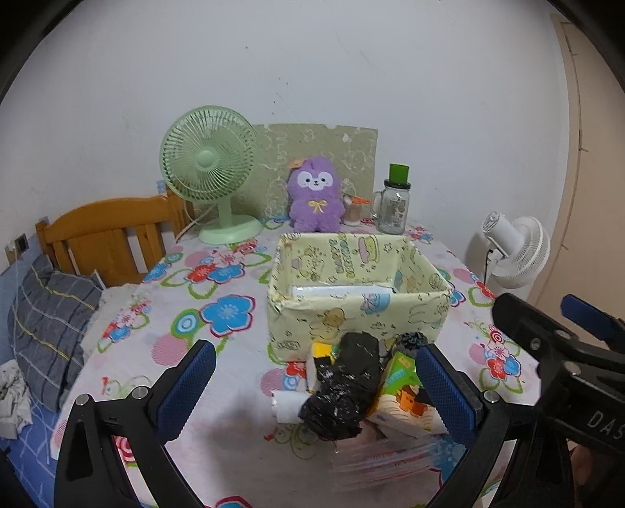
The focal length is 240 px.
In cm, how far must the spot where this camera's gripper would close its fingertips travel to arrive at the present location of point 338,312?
9.3

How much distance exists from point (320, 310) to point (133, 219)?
761mm

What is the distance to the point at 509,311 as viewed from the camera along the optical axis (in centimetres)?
8.4

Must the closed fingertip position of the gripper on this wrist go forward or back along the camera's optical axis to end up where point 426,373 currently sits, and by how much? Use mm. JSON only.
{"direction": "back", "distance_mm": 36}

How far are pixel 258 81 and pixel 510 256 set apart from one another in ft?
3.175

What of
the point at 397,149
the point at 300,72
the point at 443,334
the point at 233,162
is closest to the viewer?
the point at 443,334

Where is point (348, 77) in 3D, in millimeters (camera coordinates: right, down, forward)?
(95, -551, 506)

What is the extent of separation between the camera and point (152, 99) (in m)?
0.458

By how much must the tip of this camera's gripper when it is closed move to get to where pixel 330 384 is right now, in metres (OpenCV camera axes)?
(0.013, 0.055, 0.048)

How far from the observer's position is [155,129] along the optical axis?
514 mm

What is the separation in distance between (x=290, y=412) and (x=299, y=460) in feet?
0.161

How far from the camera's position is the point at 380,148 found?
62.6 cm

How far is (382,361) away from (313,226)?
0.398 metres

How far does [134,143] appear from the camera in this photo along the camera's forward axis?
519 millimetres

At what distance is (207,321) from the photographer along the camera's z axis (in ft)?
1.051

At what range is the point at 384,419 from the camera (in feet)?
0.534

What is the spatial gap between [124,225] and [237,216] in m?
0.436

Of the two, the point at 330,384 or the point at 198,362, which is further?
the point at 330,384

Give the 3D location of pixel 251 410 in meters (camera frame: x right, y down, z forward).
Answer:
(-0.064, 0.141, 0.211)

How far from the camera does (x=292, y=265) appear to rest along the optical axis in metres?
0.361

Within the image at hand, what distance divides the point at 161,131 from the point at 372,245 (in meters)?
0.693

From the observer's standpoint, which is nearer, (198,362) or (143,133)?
(198,362)

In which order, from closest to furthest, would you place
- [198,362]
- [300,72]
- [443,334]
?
[198,362]
[443,334]
[300,72]

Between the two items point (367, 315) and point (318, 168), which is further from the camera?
point (318, 168)

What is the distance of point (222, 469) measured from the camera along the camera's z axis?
0.150 m

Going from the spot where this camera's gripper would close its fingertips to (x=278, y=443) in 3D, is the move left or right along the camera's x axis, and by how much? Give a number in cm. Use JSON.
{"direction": "left", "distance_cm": 3.4}

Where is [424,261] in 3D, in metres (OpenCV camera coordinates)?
(0.142, -0.015, 0.288)
